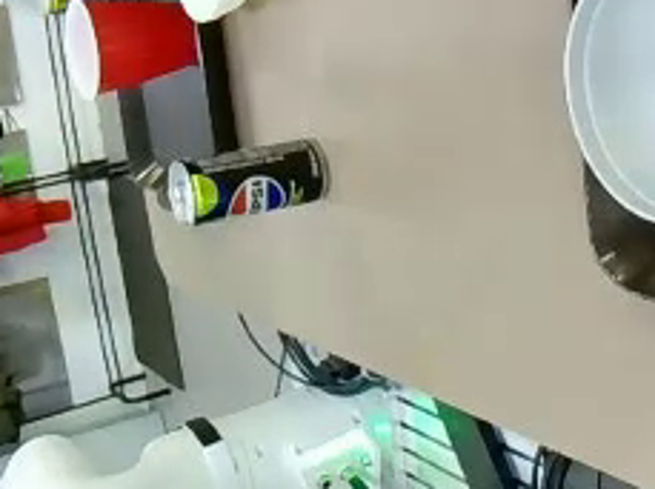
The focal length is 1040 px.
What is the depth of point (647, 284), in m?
0.489
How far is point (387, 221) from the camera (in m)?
0.742
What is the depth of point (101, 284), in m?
4.271
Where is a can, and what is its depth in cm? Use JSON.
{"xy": [238, 184], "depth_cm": 76.5}
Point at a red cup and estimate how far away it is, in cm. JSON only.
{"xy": [124, 47], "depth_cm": 90.4}
